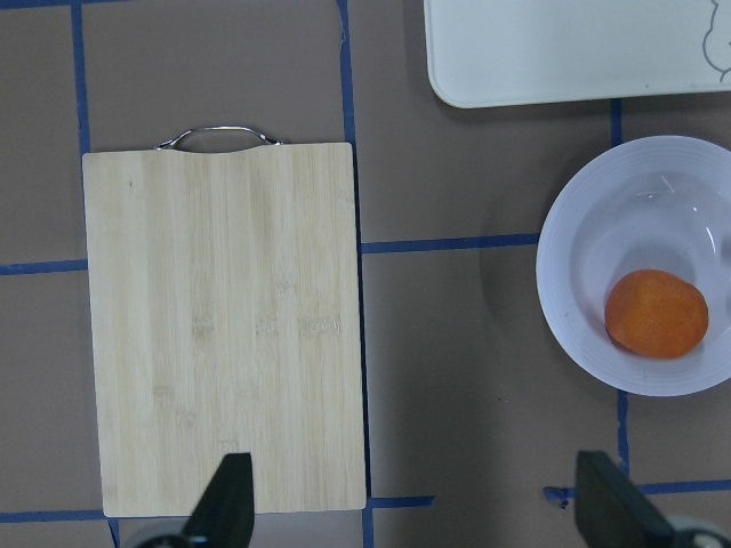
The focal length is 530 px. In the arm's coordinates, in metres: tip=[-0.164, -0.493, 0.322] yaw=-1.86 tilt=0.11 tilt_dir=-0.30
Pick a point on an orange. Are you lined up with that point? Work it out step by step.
Orange: at (656, 313)
Spot straight below the gripper: (385, 336)
Error right in the picture ≈ 0.216 m
Error up in the picture ≈ 0.021 m
Picture right, in the arm's axes = (cos(yaw), sin(yaw)) = (cos(-1.86), sin(-1.86)) = (-0.285, -0.958)
Picture up, in the arm's axes = (-sin(yaw), cos(yaw)) = (0.958, -0.285)
Move = error right · picture right + error up · picture up = 0.216 · (-0.285, -0.958) + 0.021 · (0.958, -0.285) = (-0.041, -0.213) m
Target = tip + move = (-0.164, -0.493) + (-0.041, -0.213) = (-0.205, -0.706) m
Distance to move = √((-0.041)² + (-0.213)²) = 0.217 m
Lined up (within 0.02 m)? 0.217 ≥ 0.02, so no
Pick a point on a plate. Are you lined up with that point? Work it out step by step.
Plate: at (648, 206)
Spot straight below the gripper: (385, 336)
Error right in the picture ≈ 0.237 m
Error up in the picture ≈ 0.113 m
Picture right, in the arm's axes = (cos(yaw), sin(yaw)) = (cos(-1.86), sin(-1.86)) = (-0.285, -0.958)
Picture up, in the arm's axes = (-sin(yaw), cos(yaw)) = (0.958, -0.285)
Move = error right · picture right + error up · picture up = 0.237 · (-0.285, -0.958) + 0.113 · (0.958, -0.285) = (0.041, -0.259) m
Target = tip + move = (-0.164, -0.493) + (0.041, -0.259) = (-0.123, -0.752) m
Distance to move = √(0.041² + (-0.259)²) = 0.262 m
Lined up (within 0.02 m)? 0.262 ≥ 0.02, so no
